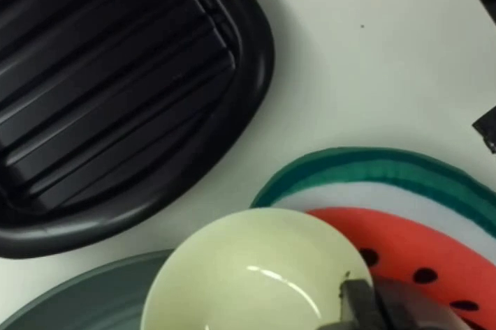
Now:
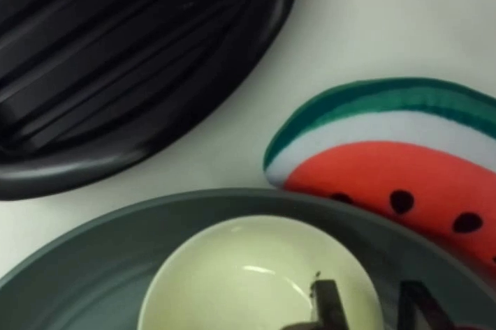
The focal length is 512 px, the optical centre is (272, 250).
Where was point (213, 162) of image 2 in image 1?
[203, 215]
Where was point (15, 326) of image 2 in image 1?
out of view
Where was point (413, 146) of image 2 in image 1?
[376, 212]
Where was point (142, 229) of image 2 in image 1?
[141, 282]
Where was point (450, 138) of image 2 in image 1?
[407, 206]
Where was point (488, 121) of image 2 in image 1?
[440, 190]
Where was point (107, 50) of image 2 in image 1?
[106, 117]
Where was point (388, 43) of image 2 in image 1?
[358, 107]
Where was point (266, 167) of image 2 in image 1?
hidden
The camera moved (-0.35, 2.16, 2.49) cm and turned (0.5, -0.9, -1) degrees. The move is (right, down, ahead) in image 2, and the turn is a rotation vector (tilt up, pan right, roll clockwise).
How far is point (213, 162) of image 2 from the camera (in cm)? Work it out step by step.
Same point in image 1: (203, 215)
Lens distortion: small
Without the rotation = (203, 215) rotated by (-0.5, 0.9, 1) degrees = (212, 218)
Shift in y = 218 - 162 = 56 px
Pixels from centre = 218 - 250 = -32 px
Depth = (focal length * move down - pixels from centre * move ahead) / shift = (512 * 2.16 - (-32) * 2.49) / 56 = (1105.92 - (-79.68)) / 56 = 1185.6 / 56 = 21.2 cm
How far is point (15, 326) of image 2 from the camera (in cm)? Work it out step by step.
Same point in image 1: out of view, so can't triangulate
Depth by eye ≈ 19.6 cm
